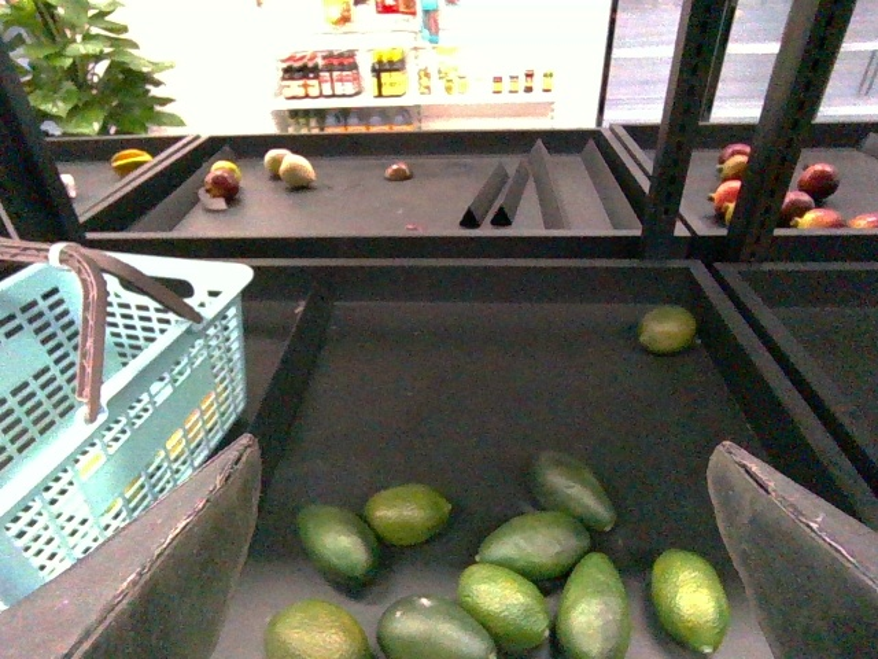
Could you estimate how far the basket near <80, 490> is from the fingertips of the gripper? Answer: Around 43.9 cm, I'd say.
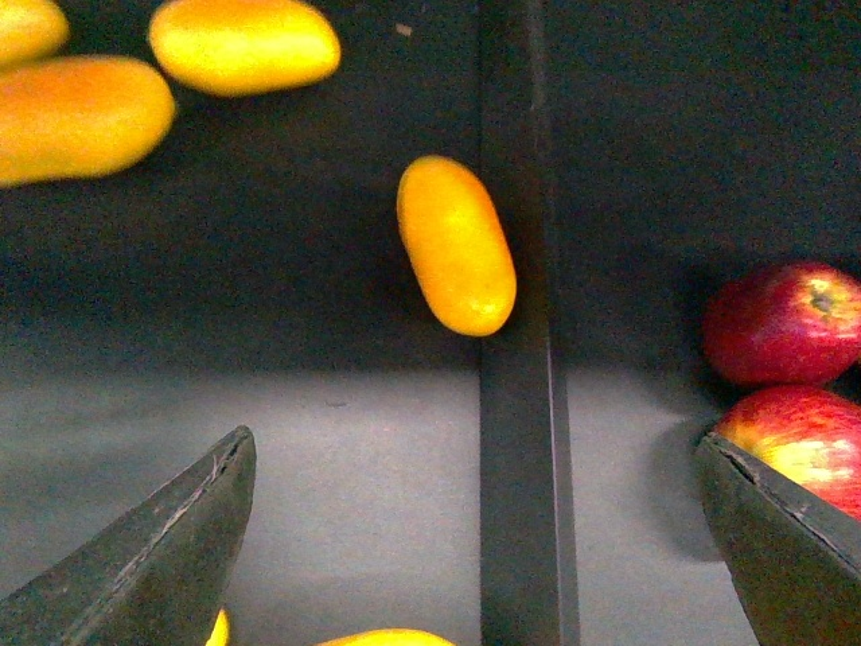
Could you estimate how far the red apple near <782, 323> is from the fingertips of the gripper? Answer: Around 25.2 cm, I'd say.
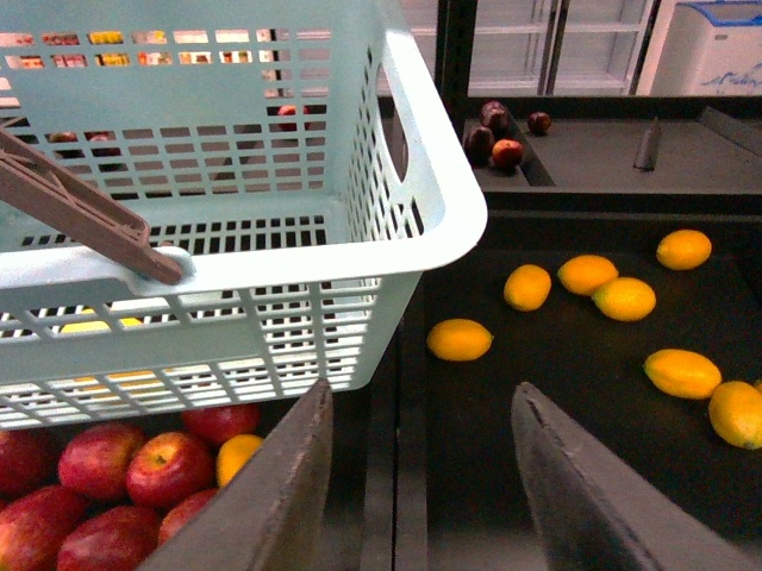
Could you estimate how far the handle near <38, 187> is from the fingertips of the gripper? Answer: Around 12.6 cm, I'd say.
